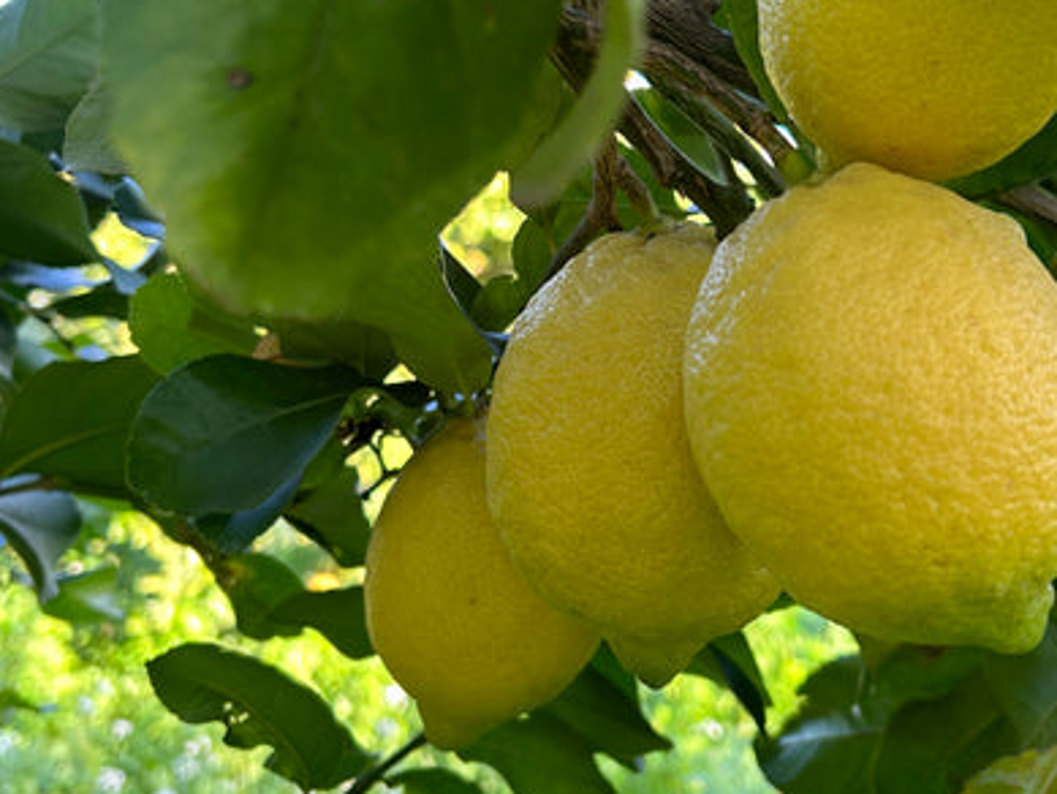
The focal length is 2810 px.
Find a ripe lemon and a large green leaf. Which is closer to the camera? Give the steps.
Ripe lemon: at (892, 409), depth ≈ 49.3 cm
Large green leaf: at (343, 31), depth ≈ 43.7 cm
Compare the depths: 43.7 < 49.3
Answer: large green leaf
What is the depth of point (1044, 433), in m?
0.501
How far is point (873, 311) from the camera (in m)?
0.495
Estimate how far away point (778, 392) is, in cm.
49.3
